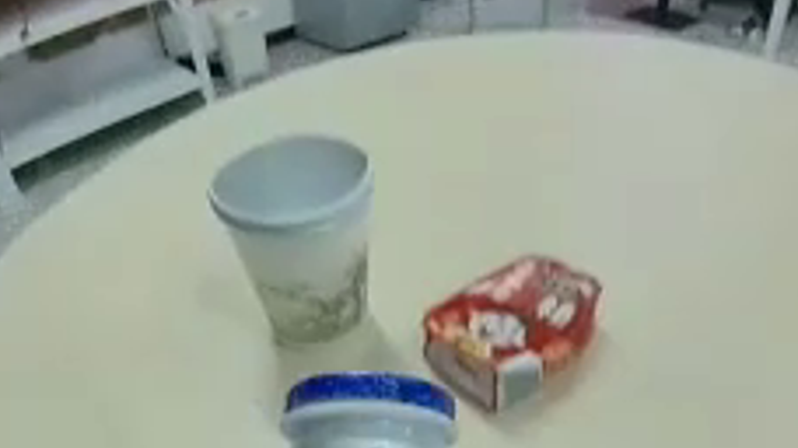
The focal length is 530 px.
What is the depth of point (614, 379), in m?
0.249
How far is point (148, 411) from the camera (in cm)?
26.6
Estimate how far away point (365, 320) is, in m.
0.300
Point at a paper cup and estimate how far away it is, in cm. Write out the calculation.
Location: (299, 229)
Opposite edges: (246, 265), (369, 206)
Apparent size = √((369 − 246)² + (265 − 206)²) = 136 px
Physical size ≈ 6.6 cm
Distance = focal length × physical size ÷ apparent size = 530 × 6.6 ÷ 136 = 25.7 cm
